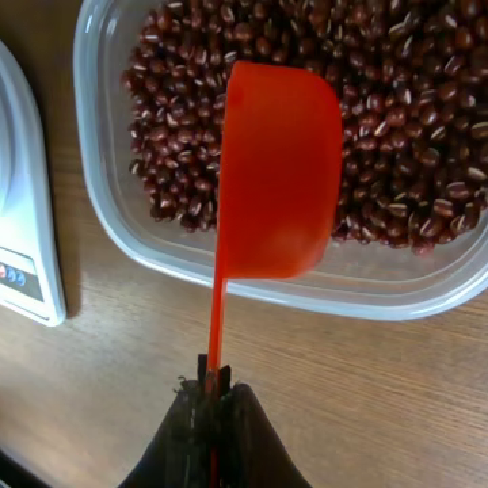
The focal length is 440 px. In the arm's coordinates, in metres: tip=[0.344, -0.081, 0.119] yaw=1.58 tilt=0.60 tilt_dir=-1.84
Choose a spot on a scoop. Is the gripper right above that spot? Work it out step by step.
Scoop: pixel (283, 119)
Spot straight below the gripper: (319, 316)
Gap right in the picture ≈ 0.004 m
Gap up in the picture ≈ 0.059 m
Picture right, in the arm's axes = (cos(yaw), sin(yaw)) = (cos(1.58), sin(1.58)) = (-0.009, 1.000)
Picture up, in the arm's axes = (-sin(yaw), cos(yaw)) = (-1.000, -0.009)
Move = gap right × picture right + gap up × picture up = 0.004 × (-0.009, 1.000) + 0.059 × (-1.000, -0.009) = (-0.059, 0.003) m
New position = tip + move = (0.344, -0.081) + (-0.059, 0.003) = (0.285, -0.078) m
Length of the move = √((-0.059)² + 0.003²) = 0.059 m
Lined up (within 0.02 m)? 0.059 ≥ 0.02, so no
